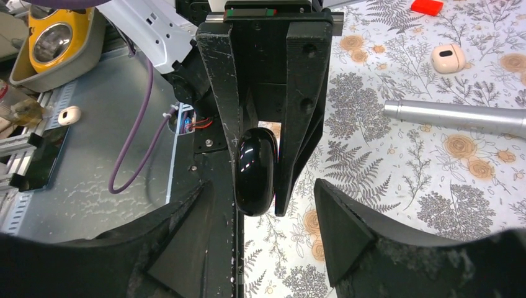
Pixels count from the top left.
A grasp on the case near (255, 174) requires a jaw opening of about 23 mm.
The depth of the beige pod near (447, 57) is 438 mm.
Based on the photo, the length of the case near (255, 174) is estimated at 53 mm.
